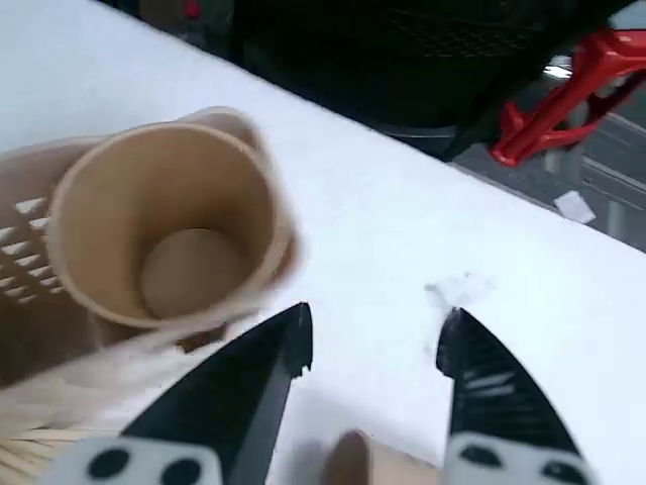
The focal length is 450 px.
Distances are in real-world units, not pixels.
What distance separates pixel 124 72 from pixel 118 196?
207mm

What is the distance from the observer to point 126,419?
0.270m

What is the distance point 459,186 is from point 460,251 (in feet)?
0.190

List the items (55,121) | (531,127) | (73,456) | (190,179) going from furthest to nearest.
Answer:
(531,127), (55,121), (190,179), (73,456)

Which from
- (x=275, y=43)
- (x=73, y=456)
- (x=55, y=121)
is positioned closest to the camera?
(x=73, y=456)

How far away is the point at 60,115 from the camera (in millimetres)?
312

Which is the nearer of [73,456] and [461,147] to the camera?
[73,456]

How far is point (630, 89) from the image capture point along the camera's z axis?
3.917 feet

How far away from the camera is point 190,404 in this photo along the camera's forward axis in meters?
0.090

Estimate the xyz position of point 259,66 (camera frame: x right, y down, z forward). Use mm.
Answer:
(-112, -269, 694)

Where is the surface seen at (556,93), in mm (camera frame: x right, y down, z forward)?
(547, -365, 1119)

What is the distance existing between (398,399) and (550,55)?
46.6cm

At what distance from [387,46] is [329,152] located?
290 mm

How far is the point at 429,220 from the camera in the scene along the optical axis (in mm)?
366

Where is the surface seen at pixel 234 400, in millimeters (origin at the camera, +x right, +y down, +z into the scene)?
(-20, 32, 93)

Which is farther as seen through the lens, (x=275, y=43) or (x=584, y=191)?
(x=584, y=191)

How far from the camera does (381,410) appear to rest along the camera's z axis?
313mm

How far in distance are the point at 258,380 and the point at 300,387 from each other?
0.213m

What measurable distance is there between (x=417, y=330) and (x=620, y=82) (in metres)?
1.258

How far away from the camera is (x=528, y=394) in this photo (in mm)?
96

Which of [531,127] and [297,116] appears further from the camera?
[531,127]

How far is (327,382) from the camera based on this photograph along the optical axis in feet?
1.011

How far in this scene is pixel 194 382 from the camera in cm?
9.8
